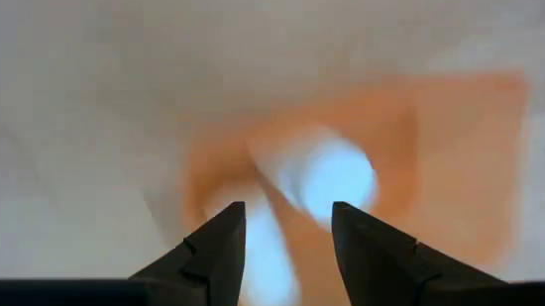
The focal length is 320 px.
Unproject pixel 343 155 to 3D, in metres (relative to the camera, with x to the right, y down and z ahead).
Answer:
(0.050, 0.002, 0.228)

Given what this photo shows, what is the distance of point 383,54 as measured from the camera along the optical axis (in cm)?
21.7

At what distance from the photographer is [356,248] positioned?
85mm

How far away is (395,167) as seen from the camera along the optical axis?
0.252 meters

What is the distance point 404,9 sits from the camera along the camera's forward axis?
0.698 ft

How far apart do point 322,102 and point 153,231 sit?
135 mm

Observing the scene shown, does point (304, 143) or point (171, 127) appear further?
point (304, 143)

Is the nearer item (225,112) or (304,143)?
(225,112)

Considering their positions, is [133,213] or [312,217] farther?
[312,217]

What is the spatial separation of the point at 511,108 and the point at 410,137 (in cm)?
10.7

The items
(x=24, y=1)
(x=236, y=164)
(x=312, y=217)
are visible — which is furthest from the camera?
(x=312, y=217)

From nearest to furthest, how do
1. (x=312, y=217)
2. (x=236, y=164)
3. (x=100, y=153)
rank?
(x=100, y=153) < (x=236, y=164) < (x=312, y=217)

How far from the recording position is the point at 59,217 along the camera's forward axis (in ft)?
0.558

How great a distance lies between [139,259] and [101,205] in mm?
44

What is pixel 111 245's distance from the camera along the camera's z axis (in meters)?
0.185

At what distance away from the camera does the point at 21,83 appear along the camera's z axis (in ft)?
0.479

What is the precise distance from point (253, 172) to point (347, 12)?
115mm

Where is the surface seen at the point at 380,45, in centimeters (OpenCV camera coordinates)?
(7.0, -7.1, 21.4)

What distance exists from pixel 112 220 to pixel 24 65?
9.2 cm

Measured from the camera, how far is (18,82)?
5.73 inches

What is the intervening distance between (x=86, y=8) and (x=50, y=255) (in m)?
0.136

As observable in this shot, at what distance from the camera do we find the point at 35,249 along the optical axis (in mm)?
170

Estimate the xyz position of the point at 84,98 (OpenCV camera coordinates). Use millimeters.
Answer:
(-96, -28, 158)
